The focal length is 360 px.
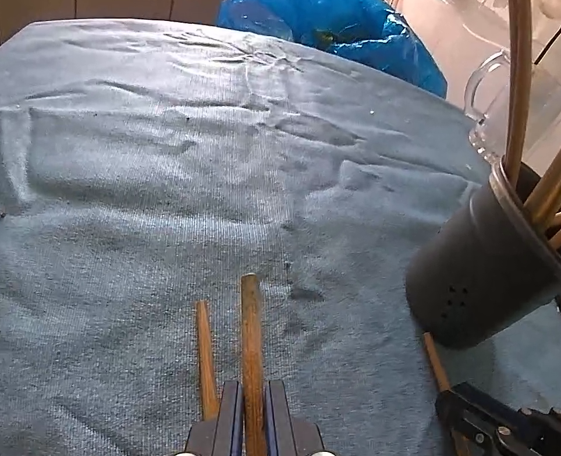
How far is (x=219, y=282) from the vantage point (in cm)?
17.9

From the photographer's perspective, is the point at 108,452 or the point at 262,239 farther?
the point at 262,239

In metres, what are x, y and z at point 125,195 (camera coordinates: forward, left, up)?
(0.195, 0.089, 0.021)

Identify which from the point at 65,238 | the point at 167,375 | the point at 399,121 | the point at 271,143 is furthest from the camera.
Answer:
the point at 399,121

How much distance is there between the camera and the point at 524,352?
0.23m

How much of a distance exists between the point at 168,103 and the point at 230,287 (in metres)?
0.17

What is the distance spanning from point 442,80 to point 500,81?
0.27 meters

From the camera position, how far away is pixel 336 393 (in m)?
0.16

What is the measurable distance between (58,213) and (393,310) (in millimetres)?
204

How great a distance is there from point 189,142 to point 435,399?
0.747 feet

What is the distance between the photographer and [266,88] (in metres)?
0.32

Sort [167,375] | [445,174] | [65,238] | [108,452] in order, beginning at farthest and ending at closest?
1. [445,174]
2. [65,238]
3. [167,375]
4. [108,452]

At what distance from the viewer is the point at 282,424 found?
8.6cm

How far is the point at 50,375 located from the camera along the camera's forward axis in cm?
12.1

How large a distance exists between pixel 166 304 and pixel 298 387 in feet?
0.25

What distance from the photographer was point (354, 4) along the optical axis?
2.040 feet

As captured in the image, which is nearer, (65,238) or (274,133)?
(65,238)

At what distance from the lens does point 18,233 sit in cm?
15.7

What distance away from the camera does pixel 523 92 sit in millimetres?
126

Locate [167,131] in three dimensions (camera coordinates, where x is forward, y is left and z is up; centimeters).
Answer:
(24.2, 7.8, 7.1)

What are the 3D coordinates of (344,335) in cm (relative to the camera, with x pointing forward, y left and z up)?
(18.3, -3.5, -5.6)

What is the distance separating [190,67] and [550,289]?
0.33 meters

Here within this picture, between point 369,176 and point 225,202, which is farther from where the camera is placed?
point 369,176
